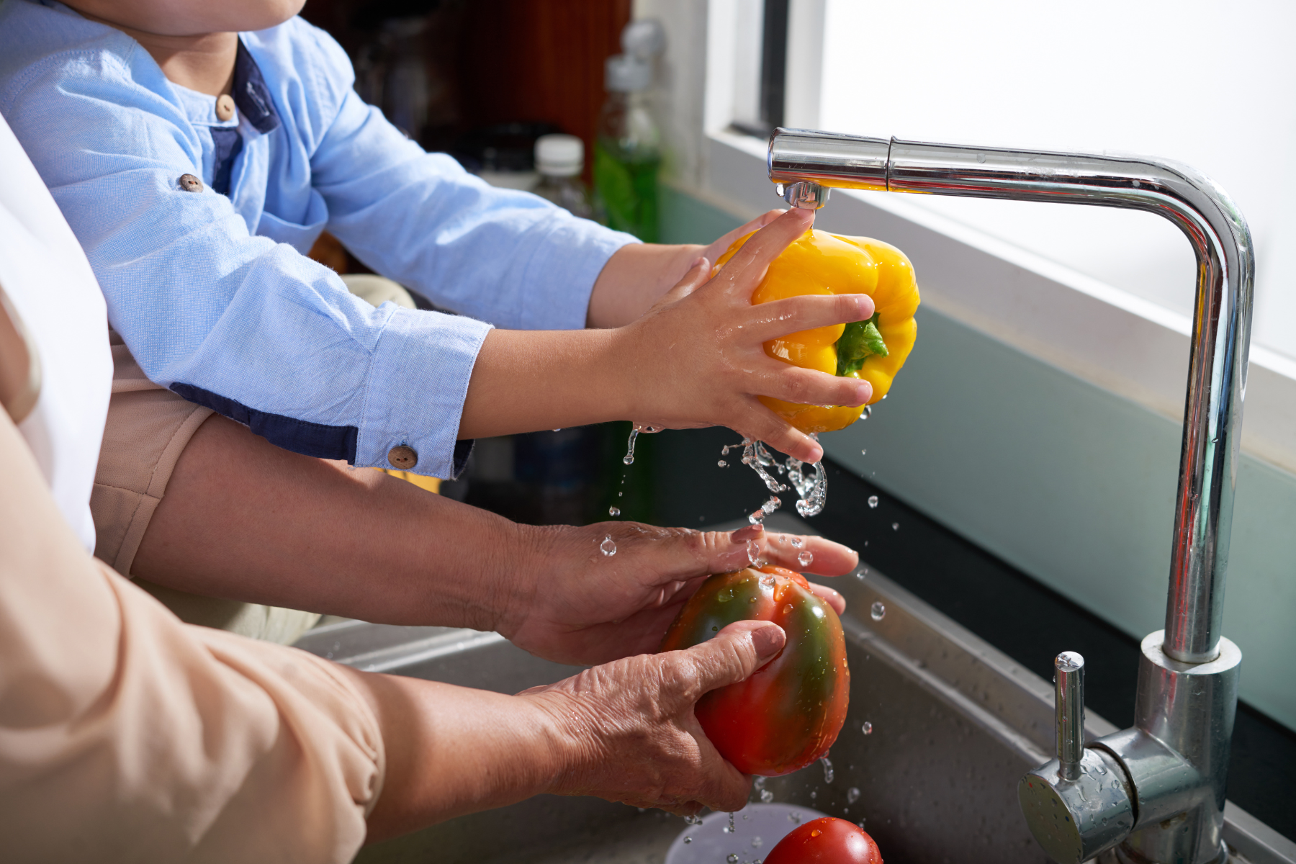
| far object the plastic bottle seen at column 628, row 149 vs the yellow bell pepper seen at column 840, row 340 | plastic bottle |
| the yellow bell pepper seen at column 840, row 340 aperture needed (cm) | 8.3 |
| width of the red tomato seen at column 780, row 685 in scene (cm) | 9.1 |
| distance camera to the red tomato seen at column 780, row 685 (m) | 0.797 |
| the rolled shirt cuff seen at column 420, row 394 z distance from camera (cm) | 78.3 |
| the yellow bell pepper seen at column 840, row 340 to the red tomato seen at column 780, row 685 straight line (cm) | 15.4 |
